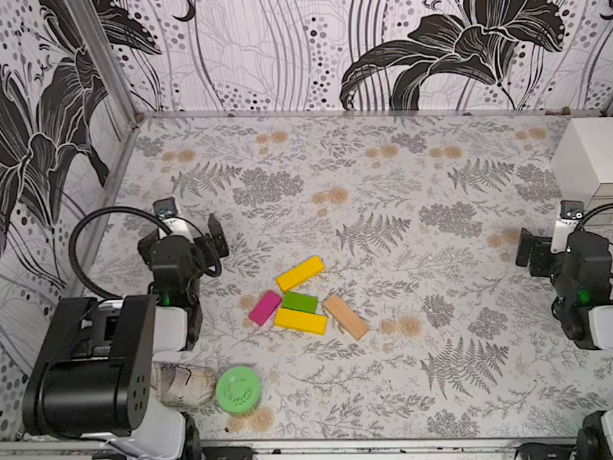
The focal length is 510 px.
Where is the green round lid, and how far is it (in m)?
(238, 389), 0.791 m
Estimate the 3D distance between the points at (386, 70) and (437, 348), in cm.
62.8
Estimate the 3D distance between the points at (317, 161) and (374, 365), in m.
0.466
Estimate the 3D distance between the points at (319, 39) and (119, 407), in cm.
84.2
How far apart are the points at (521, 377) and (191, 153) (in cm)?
81.7
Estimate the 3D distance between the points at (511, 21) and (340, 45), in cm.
37.6
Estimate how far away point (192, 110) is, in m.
1.271
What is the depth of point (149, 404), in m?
0.573
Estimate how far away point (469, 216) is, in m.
1.051
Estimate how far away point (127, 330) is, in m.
0.487
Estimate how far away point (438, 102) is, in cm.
126.1
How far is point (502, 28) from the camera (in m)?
1.107
